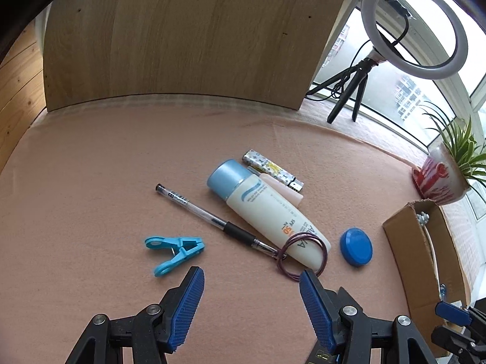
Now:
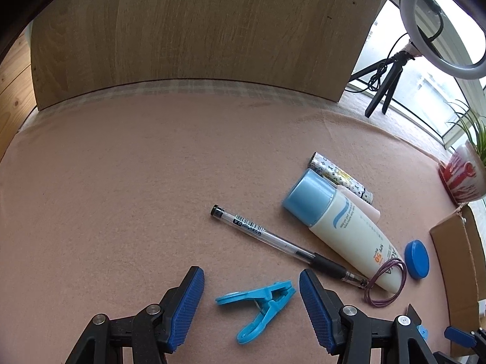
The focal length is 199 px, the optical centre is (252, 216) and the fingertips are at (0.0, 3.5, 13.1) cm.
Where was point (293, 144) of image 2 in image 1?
[233, 143]
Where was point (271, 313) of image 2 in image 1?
[179, 256]
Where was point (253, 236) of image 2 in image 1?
[181, 206]
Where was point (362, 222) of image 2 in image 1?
[271, 198]
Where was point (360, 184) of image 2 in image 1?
[291, 175]
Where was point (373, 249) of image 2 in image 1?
[282, 222]
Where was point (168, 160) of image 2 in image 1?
[135, 154]
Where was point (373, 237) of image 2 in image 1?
[283, 212]
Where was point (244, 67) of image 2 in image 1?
[210, 83]
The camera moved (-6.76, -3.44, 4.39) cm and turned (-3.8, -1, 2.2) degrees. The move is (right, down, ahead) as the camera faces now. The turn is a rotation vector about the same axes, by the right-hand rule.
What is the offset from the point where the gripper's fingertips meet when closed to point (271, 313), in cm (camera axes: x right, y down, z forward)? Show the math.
Same point in image 1: (179, 256)
Lens distortion: too large to triangulate
Estimated depth ≈ 11.0 cm
Right of the camera ≈ 1.1 cm
Down from the camera ≈ 5.9 cm
From the fingertips = (right, down, depth) − fingertips = (1.1, 5.9, 11.0) − (0.0, 3.5, 13.1) = (1.1, 2.4, -2.1) cm
Between the fingers? maybe
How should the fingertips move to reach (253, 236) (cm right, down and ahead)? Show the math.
Same point in image 1: (181, 206)
Lens distortion: small
Corrected for the turn = (181, 206) rotated by (3.8, 1, -2.2) degrees = (184, 195)
Disparity in x = 184 − 253 = -69 px
Pixels from centre = 184 − 252 = -68 px
Depth = (focal length × move right − pixels from centre × move ahead) ÷ disparity = (199 × (-6.76) − (-68) × 4.39) ÷ (-69) = (-1345.24 − (-298.52)) ÷ (-69) = -1046.72 ÷ (-69) = 15.2 cm
Right of the camera = (x − centre x) × depth ÷ focal length = (253 − 252) × 15.2 ÷ 199 = 0.1 cm
Down from the camera = (y − centre y) × depth ÷ focal length = (236 − 216) × 15.2 ÷ 199 = 1.5 cm
From the fingertips = (right, down, depth) − fingertips = (0.1, 1.5, 15.2) − (0.0, 3.5, 13.1) = (0.1, -2.0, 2.1) cm
Between the fingers? no
